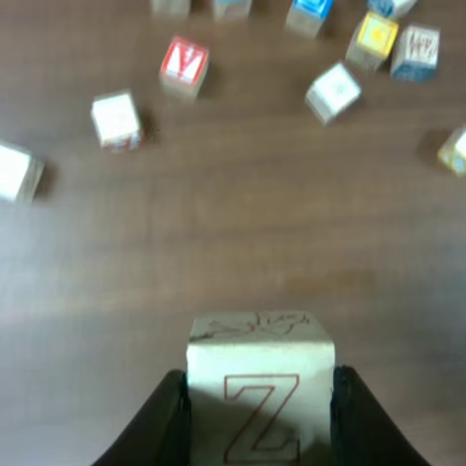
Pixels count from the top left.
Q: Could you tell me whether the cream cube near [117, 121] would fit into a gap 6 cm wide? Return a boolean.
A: true
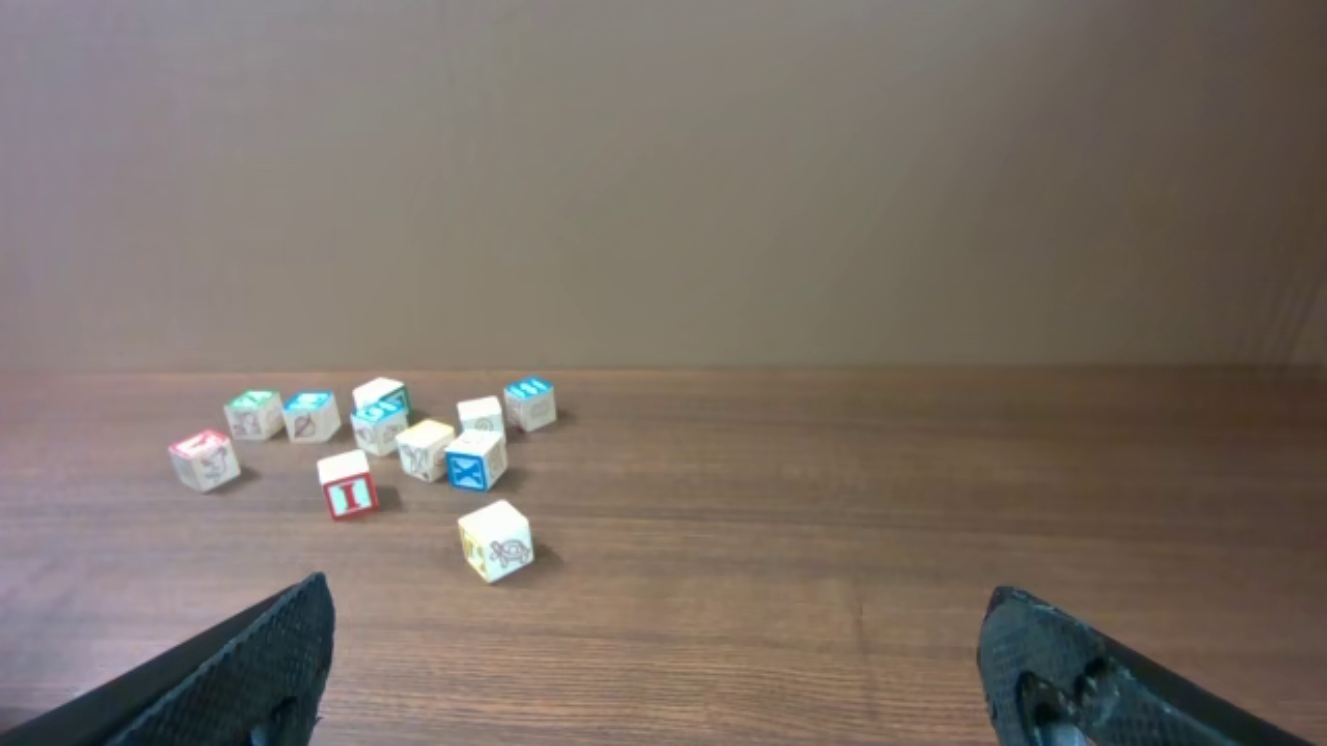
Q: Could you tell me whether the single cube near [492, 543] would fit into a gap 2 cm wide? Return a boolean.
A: false
